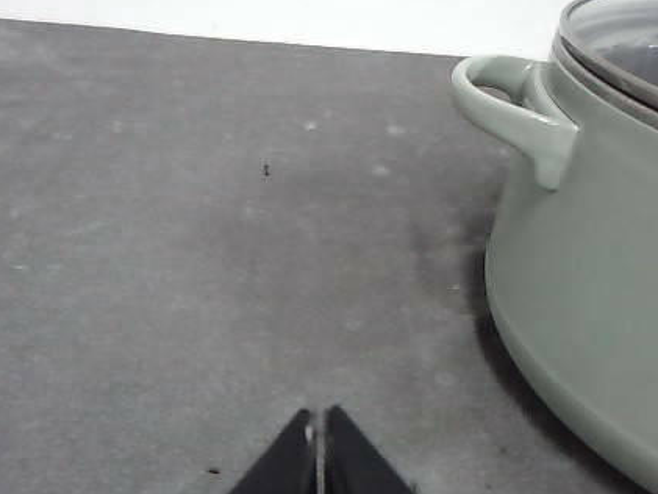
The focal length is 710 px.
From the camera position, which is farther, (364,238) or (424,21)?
(424,21)

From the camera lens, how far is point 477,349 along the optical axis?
1.083 feet

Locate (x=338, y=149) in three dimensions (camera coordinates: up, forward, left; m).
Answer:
(0.071, 0.513, -0.007)

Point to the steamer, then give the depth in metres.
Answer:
(654, 274), 0.216 metres

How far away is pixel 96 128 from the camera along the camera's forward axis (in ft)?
1.658

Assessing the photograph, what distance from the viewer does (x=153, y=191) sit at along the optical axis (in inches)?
17.15

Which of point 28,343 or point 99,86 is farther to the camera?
point 99,86

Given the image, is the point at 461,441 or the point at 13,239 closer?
the point at 461,441

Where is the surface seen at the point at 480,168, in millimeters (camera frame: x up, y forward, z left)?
(56, 503, -107)

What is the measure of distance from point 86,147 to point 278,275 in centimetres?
19.3

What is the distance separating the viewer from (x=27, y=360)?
301 mm

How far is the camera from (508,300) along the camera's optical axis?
0.288 meters

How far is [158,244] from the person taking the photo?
1.263 feet

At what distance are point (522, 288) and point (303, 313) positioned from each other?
11.3 centimetres

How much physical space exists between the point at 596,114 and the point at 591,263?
49 millimetres

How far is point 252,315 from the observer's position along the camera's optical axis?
0.339 metres

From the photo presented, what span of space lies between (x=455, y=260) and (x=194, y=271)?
5.64 inches

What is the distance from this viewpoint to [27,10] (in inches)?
27.54
